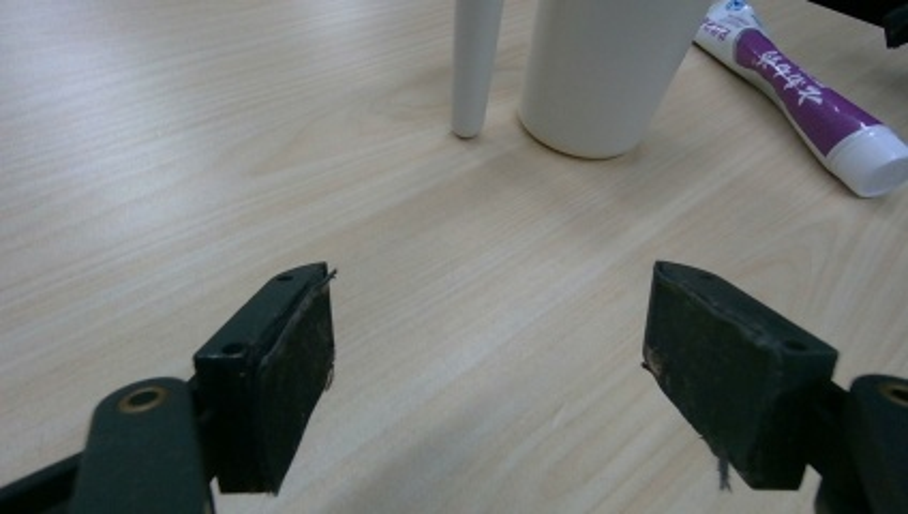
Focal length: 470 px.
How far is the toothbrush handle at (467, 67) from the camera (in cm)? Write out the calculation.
Actual size ≈ 1.6 cm
Edges: (454, 66), (491, 70)
Size in pixels = sqrt((491 - 454)^2 + (70 - 66)^2) = 37 px
Distance = focal length * actual size / size in pixels = 470 * 1.6 / 37 = 20.3 cm
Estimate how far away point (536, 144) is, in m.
0.246
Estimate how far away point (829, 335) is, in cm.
18.3
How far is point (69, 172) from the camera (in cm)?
19.8
